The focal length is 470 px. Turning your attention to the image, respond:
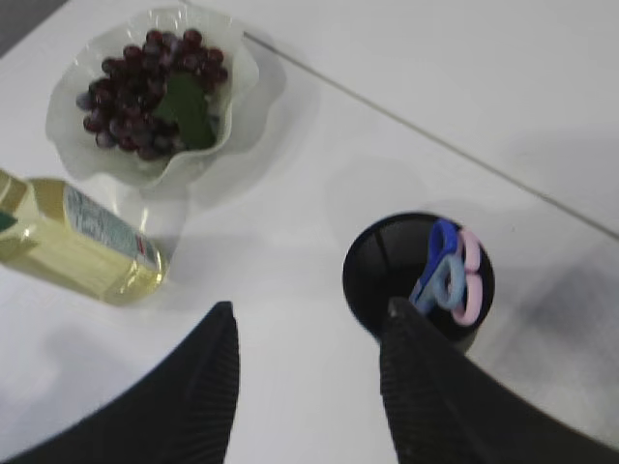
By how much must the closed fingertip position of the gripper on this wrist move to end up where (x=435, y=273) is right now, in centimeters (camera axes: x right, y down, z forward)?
(7.1, 0.8, 14.8)

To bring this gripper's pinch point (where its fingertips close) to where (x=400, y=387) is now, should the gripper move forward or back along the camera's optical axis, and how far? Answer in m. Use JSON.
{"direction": "back", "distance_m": 0.021}

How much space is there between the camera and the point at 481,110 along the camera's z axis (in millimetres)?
419

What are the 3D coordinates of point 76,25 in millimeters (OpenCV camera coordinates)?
(-303, -243, 619)

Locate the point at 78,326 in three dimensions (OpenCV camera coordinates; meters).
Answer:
(-0.206, 0.100, 0.423)

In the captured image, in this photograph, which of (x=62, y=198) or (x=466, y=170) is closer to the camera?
(x=62, y=198)

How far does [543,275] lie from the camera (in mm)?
346

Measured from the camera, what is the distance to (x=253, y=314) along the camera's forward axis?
1.270 ft

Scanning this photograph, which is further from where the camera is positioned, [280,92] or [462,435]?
[280,92]

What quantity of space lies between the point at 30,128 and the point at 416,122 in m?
0.438

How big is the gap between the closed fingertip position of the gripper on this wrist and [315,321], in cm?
25.8

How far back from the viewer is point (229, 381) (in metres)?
0.107

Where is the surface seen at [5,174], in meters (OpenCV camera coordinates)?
(-0.190, -0.024, 0.297)

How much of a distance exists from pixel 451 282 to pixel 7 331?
40.7 centimetres

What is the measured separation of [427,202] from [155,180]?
237 millimetres

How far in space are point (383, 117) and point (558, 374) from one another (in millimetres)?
252

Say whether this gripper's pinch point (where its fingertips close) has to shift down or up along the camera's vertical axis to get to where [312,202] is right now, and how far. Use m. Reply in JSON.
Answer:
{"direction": "up", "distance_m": 0.035}

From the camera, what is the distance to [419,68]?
1.499ft

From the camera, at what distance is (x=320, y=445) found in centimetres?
33.4

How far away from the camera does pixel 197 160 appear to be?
1.517ft

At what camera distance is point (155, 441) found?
0.212 feet

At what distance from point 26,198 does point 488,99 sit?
14.57 inches

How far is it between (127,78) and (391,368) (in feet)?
1.471

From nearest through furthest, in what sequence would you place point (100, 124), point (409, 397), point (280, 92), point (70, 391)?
point (409, 397) < point (70, 391) < point (100, 124) < point (280, 92)

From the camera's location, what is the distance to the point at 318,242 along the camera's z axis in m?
0.401

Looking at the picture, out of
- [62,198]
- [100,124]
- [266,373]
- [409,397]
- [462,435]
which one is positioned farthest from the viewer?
[100,124]

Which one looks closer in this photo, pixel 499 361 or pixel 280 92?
pixel 499 361
